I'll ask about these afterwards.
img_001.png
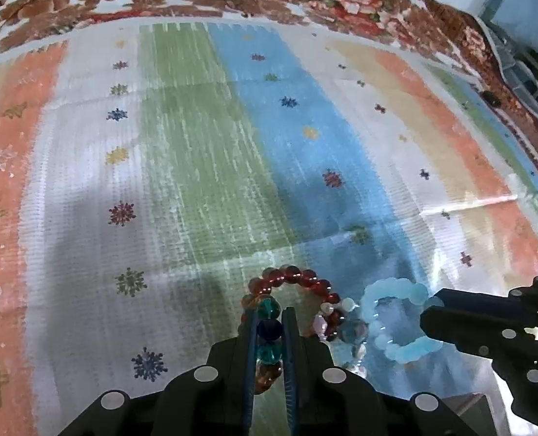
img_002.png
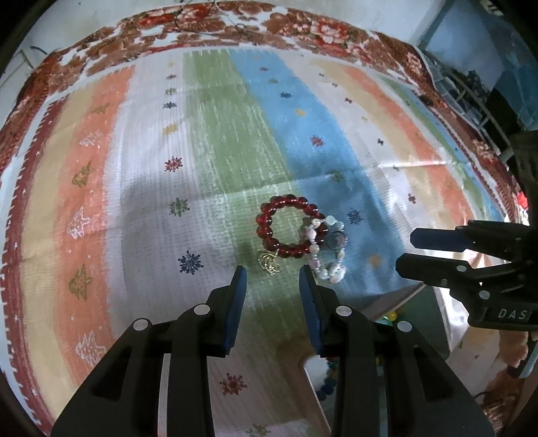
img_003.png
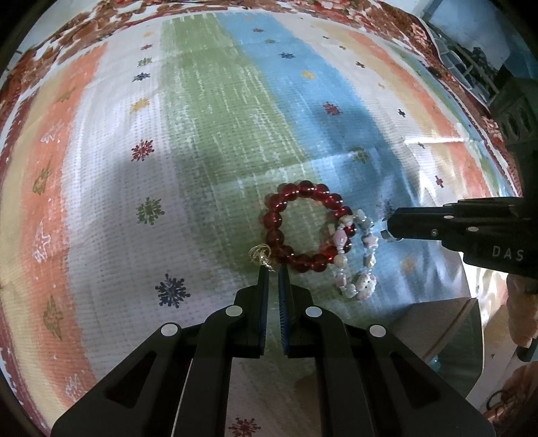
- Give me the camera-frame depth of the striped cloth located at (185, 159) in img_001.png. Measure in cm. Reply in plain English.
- Estimated at 25.7 centimetres.
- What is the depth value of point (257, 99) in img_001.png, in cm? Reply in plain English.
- 32.8 centimetres from the camera.
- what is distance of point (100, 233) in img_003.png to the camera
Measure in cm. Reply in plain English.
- It's 11.5 centimetres away.
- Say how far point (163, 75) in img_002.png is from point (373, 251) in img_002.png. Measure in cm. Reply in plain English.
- Around 46.0 centimetres.
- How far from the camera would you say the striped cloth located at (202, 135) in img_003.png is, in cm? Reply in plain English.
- Roughly 15.6 centimetres.
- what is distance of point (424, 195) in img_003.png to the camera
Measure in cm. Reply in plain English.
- I'd say 19.3 centimetres.
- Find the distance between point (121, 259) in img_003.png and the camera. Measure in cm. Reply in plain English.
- I'd say 11.6 centimetres.
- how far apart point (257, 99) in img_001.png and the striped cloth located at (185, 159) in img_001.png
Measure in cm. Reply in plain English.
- Roughly 12.5 centimetres.
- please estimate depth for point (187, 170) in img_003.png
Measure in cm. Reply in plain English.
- Around 14.5 centimetres.
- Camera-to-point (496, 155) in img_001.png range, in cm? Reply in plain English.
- Depth: 46.0 centimetres.
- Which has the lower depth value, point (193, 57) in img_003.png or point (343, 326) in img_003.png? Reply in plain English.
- Point (343, 326) in img_003.png is the nearer one.
